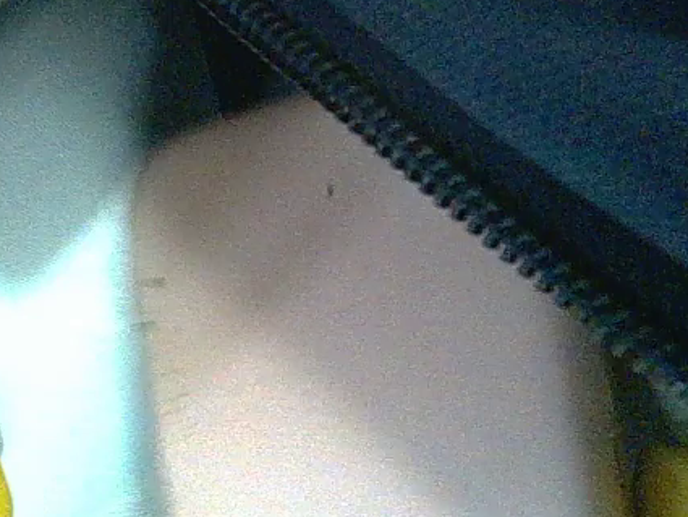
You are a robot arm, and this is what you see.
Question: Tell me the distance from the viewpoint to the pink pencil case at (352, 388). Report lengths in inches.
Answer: about 4.2 in

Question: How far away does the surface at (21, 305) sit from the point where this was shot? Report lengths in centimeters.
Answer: about 10.1 cm

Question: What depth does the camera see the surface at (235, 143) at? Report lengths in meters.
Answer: about 0.115 m

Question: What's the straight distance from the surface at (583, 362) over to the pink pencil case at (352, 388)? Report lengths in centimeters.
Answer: about 3.8 cm

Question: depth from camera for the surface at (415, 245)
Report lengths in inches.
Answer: about 4.3 in

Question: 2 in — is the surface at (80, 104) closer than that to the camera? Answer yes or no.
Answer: no

